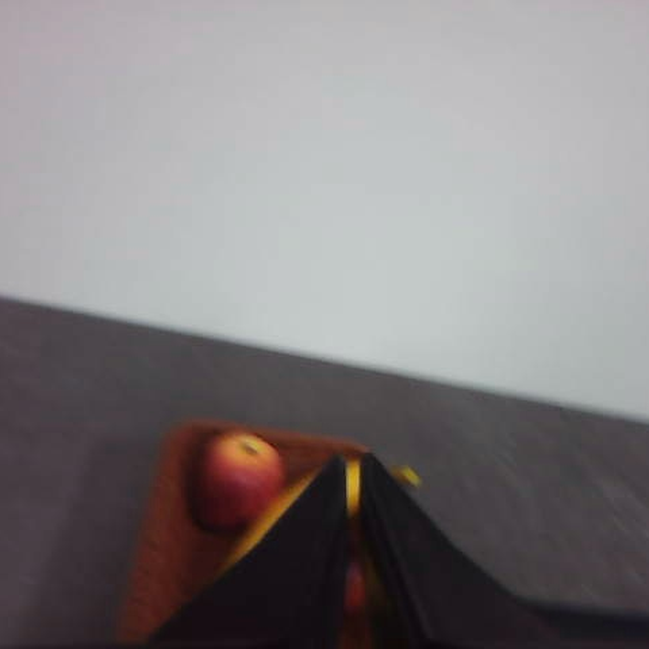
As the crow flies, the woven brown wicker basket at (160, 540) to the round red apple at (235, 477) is 73 mm.
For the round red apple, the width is 82 mm.
